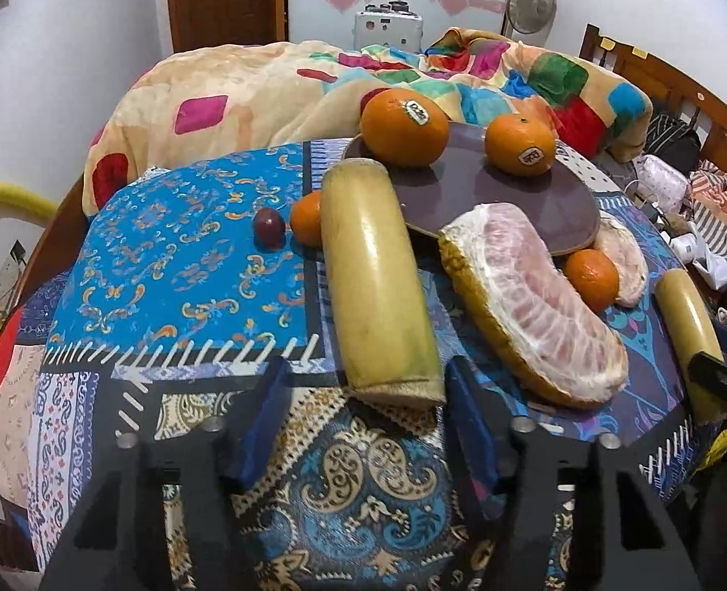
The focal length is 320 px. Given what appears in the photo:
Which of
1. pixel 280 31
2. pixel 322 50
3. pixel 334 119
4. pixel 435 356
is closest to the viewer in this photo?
pixel 435 356

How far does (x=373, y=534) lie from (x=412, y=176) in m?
0.21

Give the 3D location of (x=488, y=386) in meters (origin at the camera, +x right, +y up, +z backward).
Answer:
(0.053, -0.039, -0.123)

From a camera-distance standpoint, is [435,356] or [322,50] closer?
[435,356]

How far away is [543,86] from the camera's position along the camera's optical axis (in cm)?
52.9

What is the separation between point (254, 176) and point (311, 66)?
0.53 m

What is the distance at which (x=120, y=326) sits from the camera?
0.446 feet

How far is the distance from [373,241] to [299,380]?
0.06 meters

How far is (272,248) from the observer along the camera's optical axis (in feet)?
0.57

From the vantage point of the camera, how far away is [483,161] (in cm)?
23.8

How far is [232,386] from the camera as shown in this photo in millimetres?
121

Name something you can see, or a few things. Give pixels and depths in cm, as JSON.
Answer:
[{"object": "desk", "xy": [180, 259], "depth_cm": 16.9}]

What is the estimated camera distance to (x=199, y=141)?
38.9 cm

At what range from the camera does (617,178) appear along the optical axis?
0.53 metres

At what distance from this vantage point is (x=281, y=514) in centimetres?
8.9

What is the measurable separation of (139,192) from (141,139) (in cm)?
32.8

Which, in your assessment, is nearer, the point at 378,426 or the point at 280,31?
the point at 378,426

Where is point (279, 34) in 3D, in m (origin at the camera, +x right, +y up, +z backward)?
(-0.512, 1.535, -1.329)
